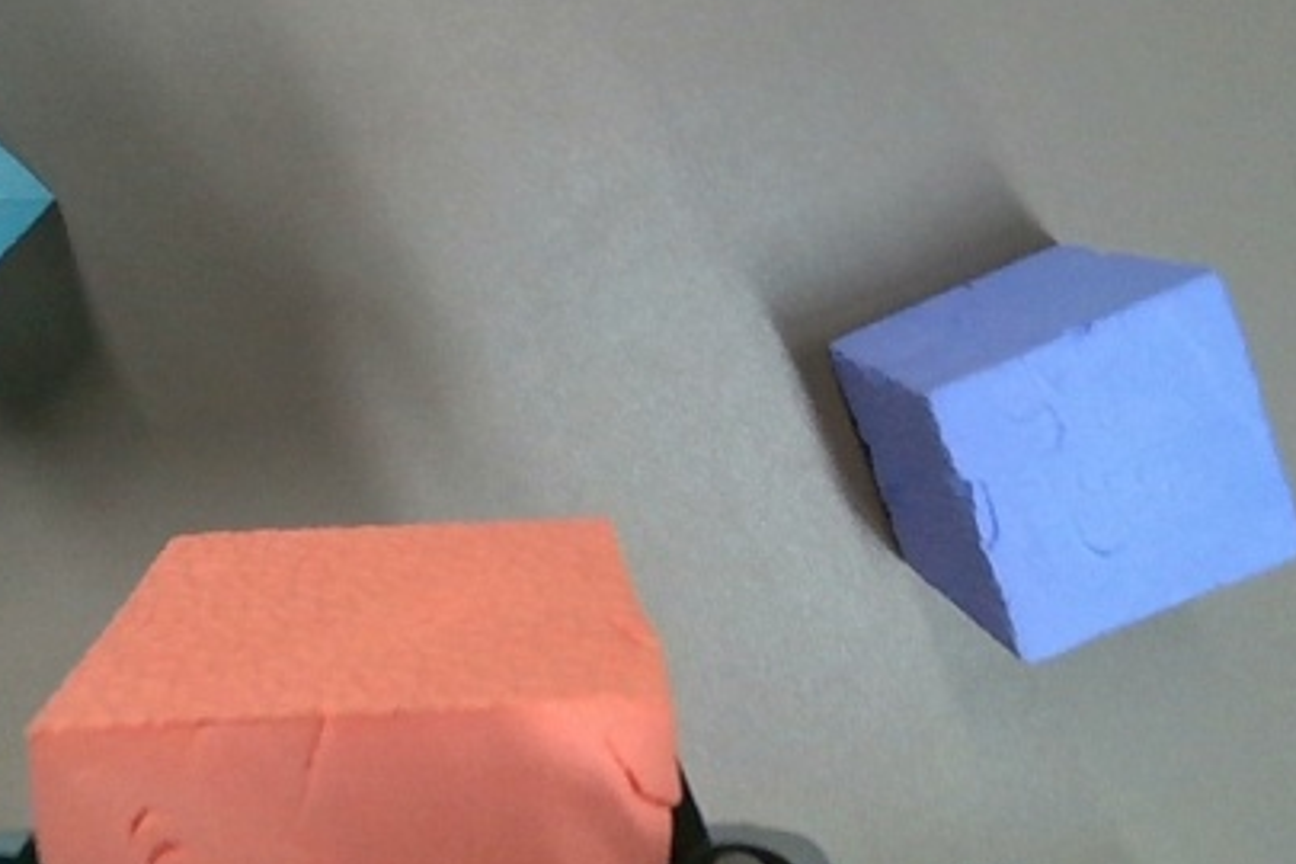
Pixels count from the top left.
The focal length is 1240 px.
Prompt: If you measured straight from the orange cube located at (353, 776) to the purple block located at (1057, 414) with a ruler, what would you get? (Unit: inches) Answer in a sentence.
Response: distance from the orange cube located at (353, 776) to the purple block located at (1057, 414) is roughly 7 in

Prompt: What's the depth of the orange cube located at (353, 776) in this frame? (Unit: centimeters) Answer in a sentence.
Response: Relative to the camera, the orange cube located at (353, 776) sits at a depth of 11 cm.

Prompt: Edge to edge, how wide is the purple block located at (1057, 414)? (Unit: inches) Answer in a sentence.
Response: Measured across, the purple block located at (1057, 414) comes to 3 in.

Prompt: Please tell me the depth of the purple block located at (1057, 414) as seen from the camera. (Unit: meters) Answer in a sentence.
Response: The z-distance from the camera to the purple block located at (1057, 414) is 0.23 m.

